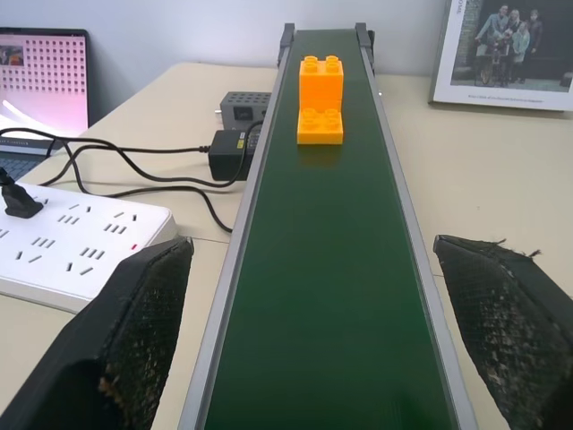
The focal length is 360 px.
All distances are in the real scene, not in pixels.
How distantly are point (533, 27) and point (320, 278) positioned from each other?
1.515ft

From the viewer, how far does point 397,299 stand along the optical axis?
6.08 inches

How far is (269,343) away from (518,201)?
288mm

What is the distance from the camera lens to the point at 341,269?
169 millimetres

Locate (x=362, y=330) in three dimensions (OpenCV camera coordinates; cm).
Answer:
(3.1, 4.6, 14.2)

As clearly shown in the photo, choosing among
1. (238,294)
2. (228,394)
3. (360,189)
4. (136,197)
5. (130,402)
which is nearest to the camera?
(130,402)

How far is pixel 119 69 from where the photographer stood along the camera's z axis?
704 mm

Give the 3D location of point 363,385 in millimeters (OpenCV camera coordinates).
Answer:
(28, 60, 124)

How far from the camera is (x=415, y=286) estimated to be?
159mm

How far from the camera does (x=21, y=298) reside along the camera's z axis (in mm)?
250

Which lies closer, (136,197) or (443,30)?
(136,197)

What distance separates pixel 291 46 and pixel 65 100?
0.541m

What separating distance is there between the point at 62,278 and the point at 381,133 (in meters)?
0.250

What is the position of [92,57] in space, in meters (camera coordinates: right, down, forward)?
(-0.385, -0.316, 0.702)

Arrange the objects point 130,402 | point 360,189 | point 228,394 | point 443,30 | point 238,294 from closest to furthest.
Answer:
point 130,402, point 228,394, point 238,294, point 360,189, point 443,30

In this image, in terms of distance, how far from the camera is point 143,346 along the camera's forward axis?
68 millimetres

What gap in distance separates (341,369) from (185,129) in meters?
0.392

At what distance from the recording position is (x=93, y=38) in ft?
2.218

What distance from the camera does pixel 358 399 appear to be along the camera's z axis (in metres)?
0.121

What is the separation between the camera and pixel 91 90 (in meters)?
0.728

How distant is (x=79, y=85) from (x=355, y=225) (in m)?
0.749

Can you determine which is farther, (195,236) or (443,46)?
(443,46)

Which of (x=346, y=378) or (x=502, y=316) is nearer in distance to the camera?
(x=502, y=316)
